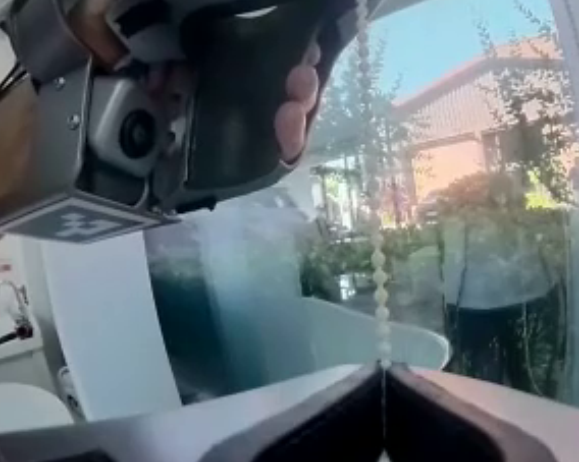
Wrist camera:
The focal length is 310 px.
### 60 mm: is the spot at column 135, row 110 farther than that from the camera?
Yes

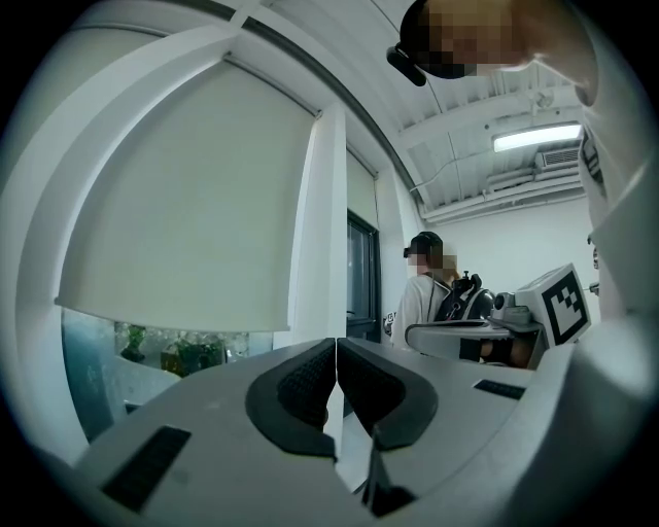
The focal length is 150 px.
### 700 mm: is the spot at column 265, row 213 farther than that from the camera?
No

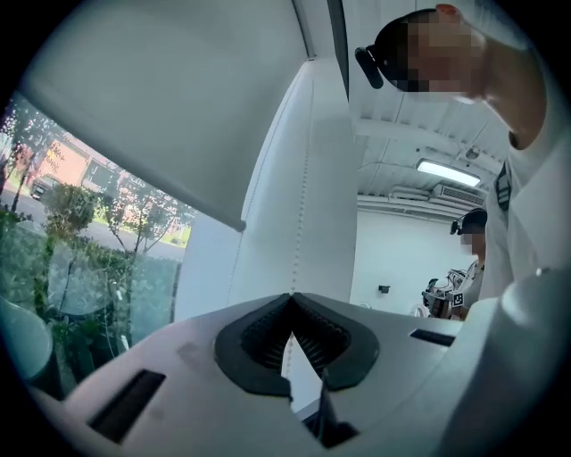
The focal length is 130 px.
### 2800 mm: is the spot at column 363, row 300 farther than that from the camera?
No

